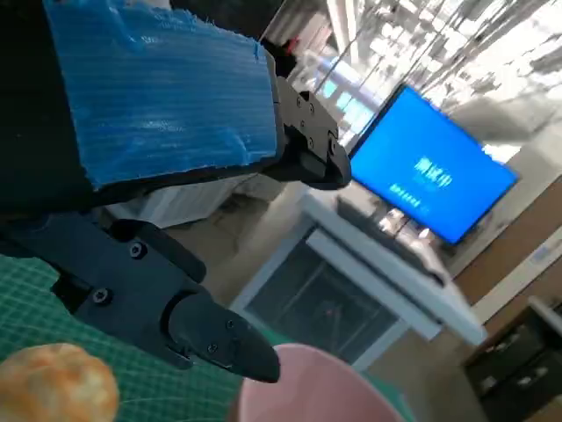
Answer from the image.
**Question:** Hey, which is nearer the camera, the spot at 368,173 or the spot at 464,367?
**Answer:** It looks like the spot at 368,173 is nearer.

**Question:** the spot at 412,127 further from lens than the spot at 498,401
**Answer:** No.

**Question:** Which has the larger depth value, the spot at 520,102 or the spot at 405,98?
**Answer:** Looks like the spot at 520,102.

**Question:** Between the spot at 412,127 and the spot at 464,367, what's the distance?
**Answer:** About 2574mm apart.

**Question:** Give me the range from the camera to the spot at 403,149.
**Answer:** The camera is 1143mm from the spot at 403,149.

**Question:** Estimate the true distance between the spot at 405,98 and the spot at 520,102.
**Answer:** Roughly 3605mm in a straight line.

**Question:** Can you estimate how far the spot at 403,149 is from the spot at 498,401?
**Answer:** That's roughly 2226mm.

